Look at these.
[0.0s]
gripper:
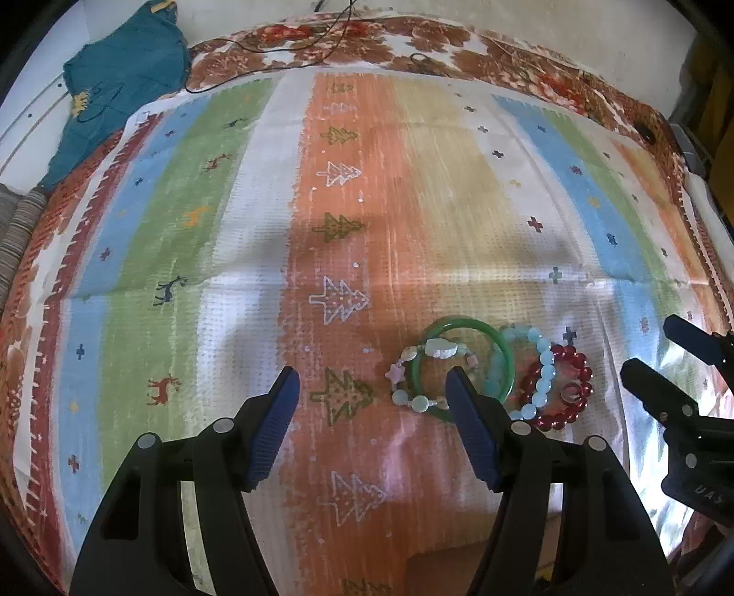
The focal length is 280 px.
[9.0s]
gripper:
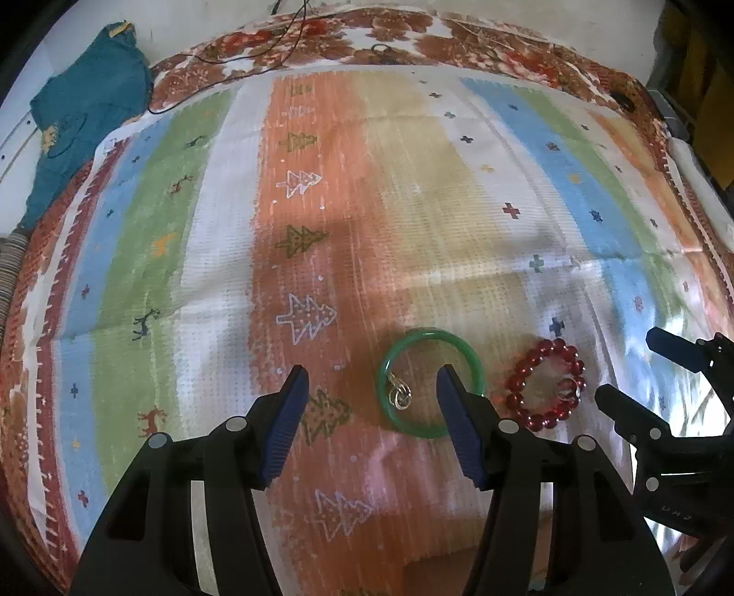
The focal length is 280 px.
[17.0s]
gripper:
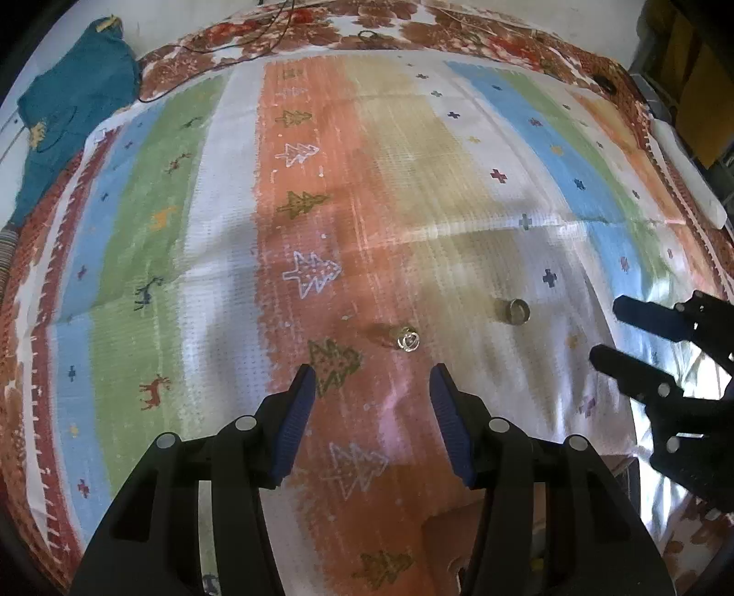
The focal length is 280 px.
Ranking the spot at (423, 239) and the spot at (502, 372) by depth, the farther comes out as the spot at (423, 239).
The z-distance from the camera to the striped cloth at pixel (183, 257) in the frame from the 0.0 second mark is 8.0 inches.
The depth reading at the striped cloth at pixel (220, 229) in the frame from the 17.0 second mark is 8.1 inches.
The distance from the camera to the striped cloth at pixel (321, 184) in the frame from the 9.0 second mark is 9.5 inches.
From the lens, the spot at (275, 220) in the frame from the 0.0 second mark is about 8.9 inches away.
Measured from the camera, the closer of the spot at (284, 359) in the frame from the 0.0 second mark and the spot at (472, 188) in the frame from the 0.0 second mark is the spot at (284, 359) in the frame from the 0.0 second mark.
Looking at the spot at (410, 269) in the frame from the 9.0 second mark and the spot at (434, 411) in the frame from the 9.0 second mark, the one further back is the spot at (410, 269) in the frame from the 9.0 second mark.
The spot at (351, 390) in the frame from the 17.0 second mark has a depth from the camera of 6.8 inches.
